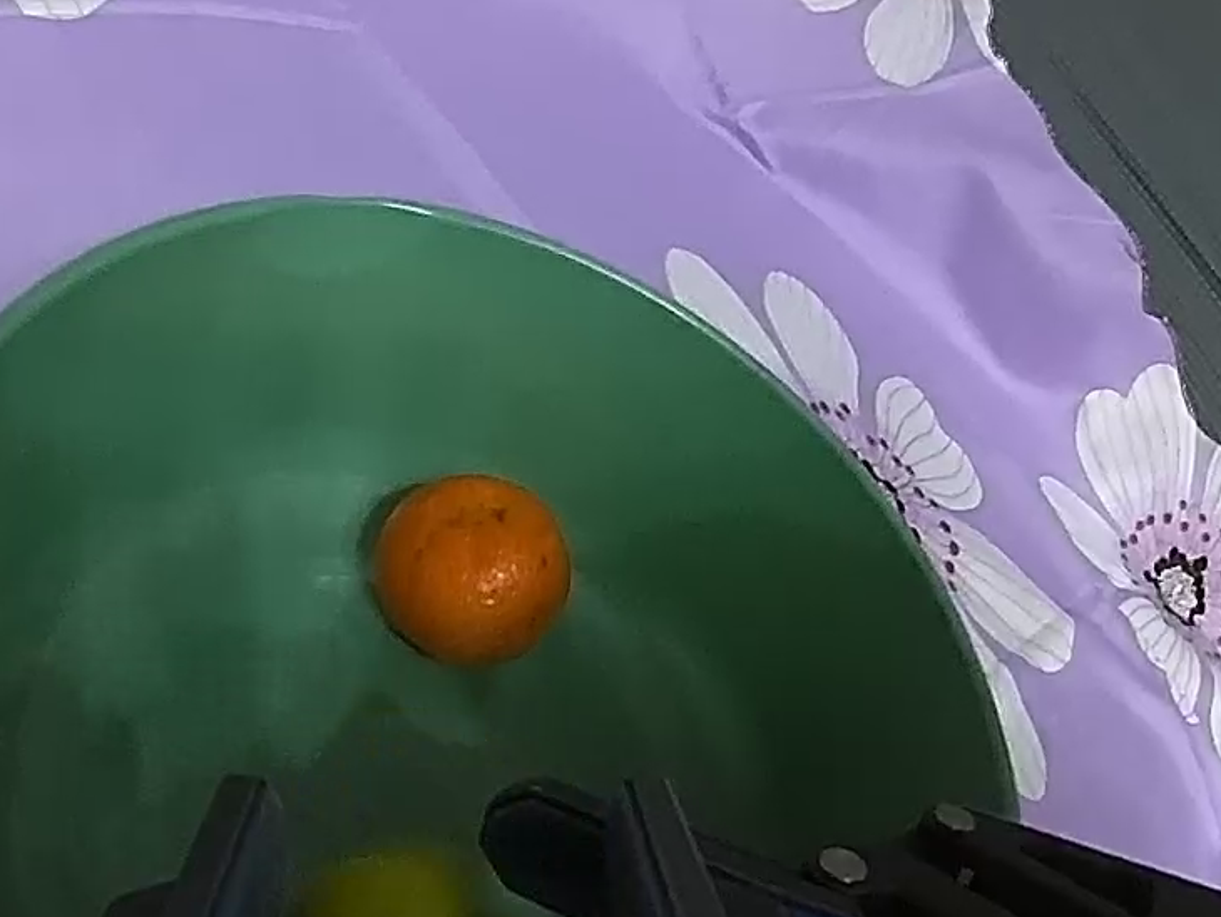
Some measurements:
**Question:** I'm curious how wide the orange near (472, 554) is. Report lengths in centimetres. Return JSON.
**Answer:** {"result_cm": 4.4}

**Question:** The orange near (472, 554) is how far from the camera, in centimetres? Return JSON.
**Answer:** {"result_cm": 21.6}

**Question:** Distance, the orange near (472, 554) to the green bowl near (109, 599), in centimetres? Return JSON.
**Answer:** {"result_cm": 7.6}

